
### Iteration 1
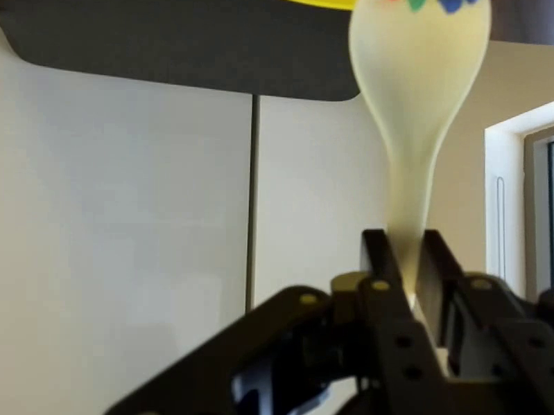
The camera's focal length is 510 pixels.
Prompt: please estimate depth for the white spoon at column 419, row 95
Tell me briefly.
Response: Looks like 0.14 m.

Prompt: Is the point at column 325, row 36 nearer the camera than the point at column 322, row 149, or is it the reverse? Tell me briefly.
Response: It's the point at column 325, row 36.


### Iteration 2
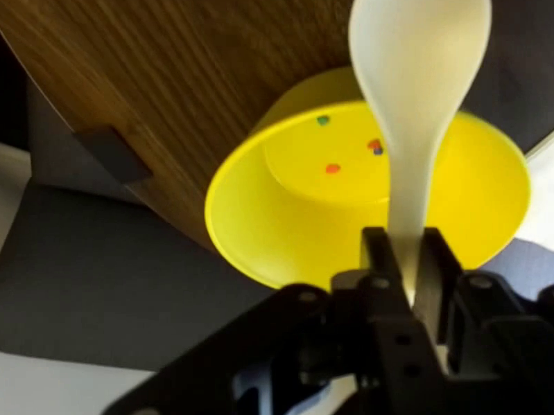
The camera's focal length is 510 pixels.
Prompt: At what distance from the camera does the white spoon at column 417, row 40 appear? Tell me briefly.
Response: Maybe 0.13 m.

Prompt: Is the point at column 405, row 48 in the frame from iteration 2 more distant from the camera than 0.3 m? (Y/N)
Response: N

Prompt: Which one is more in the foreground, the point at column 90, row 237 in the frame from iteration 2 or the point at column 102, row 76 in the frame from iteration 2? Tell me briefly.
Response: It's the point at column 102, row 76 in the frame from iteration 2.

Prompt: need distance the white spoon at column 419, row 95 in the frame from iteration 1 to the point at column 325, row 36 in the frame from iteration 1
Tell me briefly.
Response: Somewhere around 1.28 m.

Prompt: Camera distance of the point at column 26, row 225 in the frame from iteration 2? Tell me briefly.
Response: Roughly 1.43 m.

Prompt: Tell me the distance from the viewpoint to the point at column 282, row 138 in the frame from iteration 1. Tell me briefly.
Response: Its depth is about 1.64 m.

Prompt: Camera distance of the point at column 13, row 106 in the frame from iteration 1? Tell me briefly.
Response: Somewhere near 1.45 m.

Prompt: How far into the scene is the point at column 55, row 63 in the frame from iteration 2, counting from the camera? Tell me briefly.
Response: The depth is 0.28 m.

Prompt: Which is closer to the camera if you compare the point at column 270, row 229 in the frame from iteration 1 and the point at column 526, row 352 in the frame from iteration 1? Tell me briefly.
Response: It's the point at column 526, row 352 in the frame from iteration 1.

